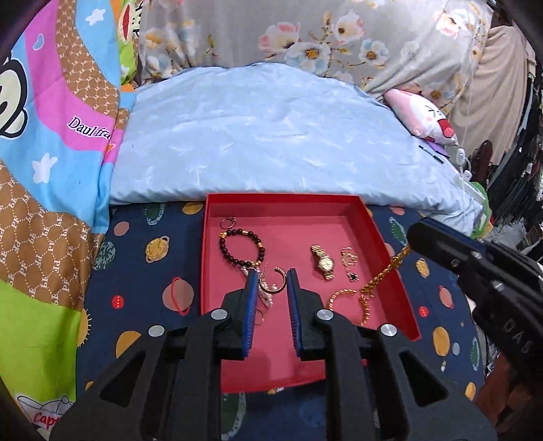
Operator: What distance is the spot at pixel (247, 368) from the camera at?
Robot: 0.185m
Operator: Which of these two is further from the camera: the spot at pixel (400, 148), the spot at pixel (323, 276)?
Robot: The spot at pixel (400, 148)
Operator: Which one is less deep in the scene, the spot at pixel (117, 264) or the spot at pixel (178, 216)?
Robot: The spot at pixel (117, 264)
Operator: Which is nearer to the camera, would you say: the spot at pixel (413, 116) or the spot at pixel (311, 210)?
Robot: The spot at pixel (311, 210)
